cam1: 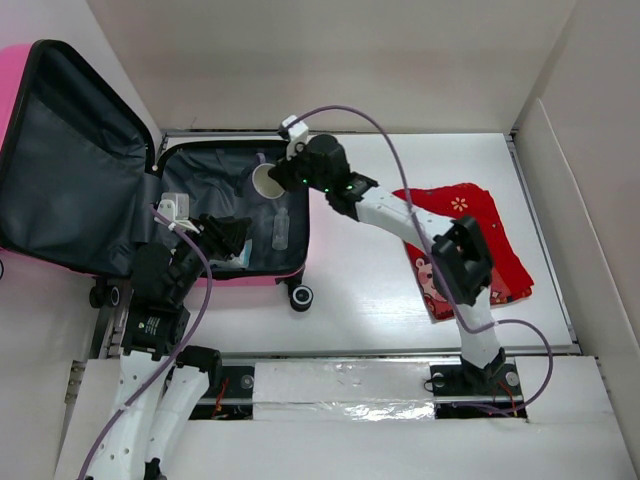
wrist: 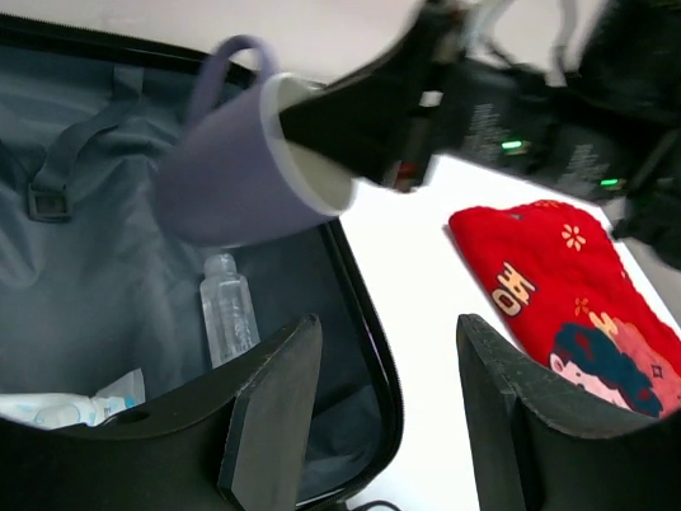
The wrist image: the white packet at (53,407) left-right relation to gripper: Left
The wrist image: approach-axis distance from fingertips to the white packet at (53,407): 5.3 cm
